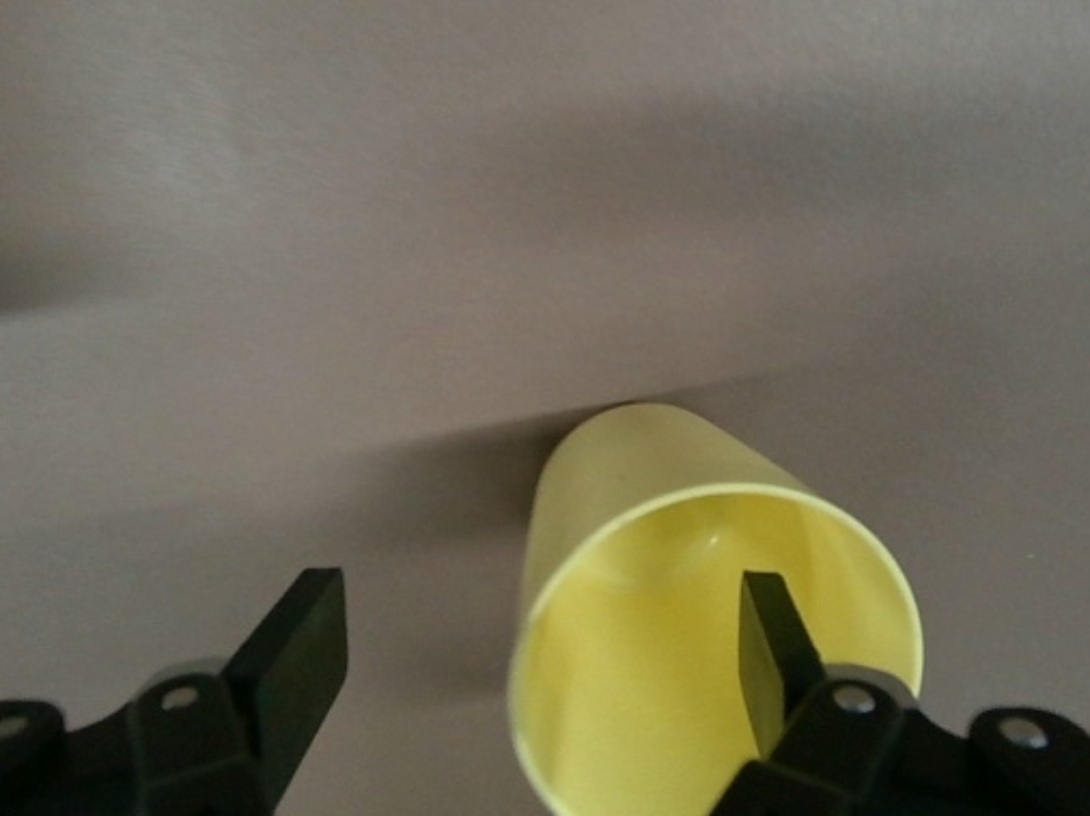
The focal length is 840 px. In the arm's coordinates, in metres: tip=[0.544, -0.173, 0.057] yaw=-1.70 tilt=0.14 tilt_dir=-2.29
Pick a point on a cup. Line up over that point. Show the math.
Cup: pixel (651, 679)
Going straight down, the gripper lands at: (540, 634)
Offset right in the picture ≈ 0.027 m
Offset up in the picture ≈ -0.029 m
Picture right, in the arm's axes = (cos(yaw), sin(yaw)) = (cos(-1.70), sin(-1.70)) = (-0.129, -0.992)
Picture up, in the arm's axes = (-sin(yaw), cos(yaw)) = (0.992, -0.129)
Move = offset right × picture right + offset up × picture up = 0.027 × (-0.129, -0.992) + (-0.029) × (0.992, -0.129) = (-0.032, -0.023) m
Goal = tip + move = (0.544, -0.173) + (-0.032, -0.023) = (0.512, -0.196) m
Distance to move = √((-0.032)² + (-0.023)²) = 0.039 m
Lined up already (within 0.02 m)? 0.039 ≥ 0.02, so no
